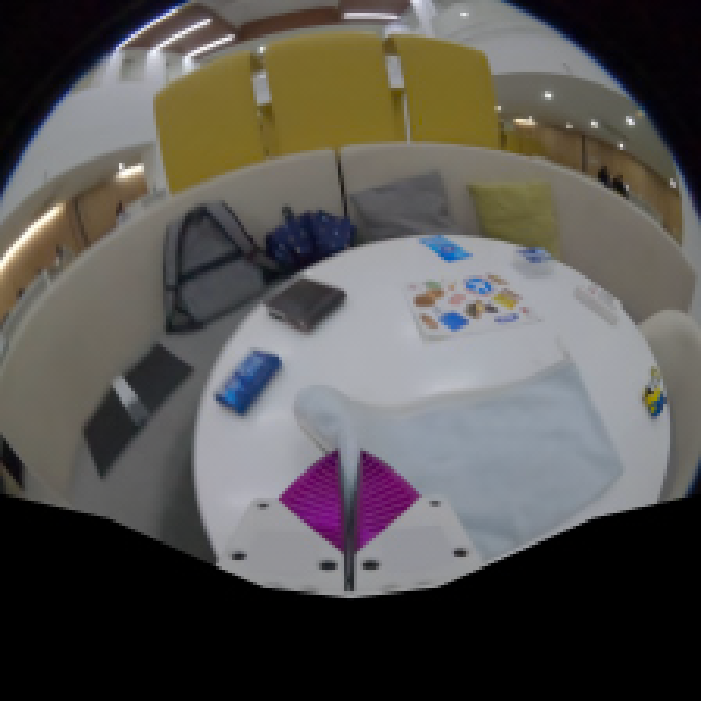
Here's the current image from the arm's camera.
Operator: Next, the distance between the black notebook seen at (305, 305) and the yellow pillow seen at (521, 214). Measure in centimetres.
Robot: approx. 105.6 cm
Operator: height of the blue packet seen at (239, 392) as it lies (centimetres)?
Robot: approx. 2.5 cm
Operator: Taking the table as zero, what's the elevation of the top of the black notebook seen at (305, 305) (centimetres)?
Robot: approx. 2.5 cm
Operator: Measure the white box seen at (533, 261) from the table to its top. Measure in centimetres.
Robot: approx. 3.6 cm
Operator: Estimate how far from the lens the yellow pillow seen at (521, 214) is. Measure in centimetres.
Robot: approx. 89.5 cm
